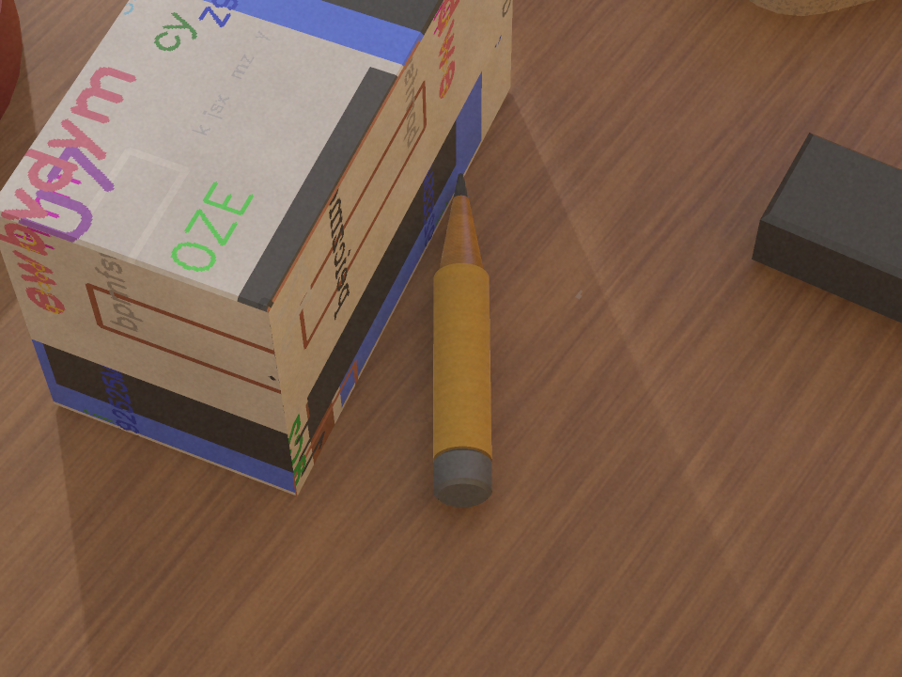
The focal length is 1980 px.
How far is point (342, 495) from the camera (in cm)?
44.5
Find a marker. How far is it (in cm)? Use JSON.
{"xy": [461, 365], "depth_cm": 44.7}
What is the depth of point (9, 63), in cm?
50.2
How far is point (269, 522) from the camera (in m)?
0.441
